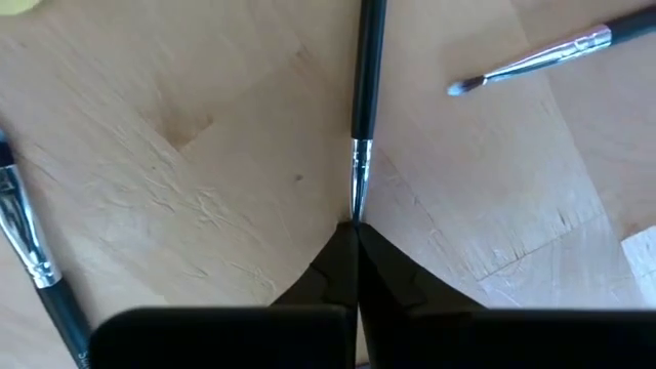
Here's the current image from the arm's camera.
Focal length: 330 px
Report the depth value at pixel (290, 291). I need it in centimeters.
The camera is 6.4 centimeters from pixel (290, 291).

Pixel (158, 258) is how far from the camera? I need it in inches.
That's 4.0 inches.

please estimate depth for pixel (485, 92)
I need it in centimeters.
Estimated at 8.6 centimeters.

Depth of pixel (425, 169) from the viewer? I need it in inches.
3.7 inches.

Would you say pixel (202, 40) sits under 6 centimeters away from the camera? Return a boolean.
False

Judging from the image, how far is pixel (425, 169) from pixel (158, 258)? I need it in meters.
Approximately 0.085 meters.

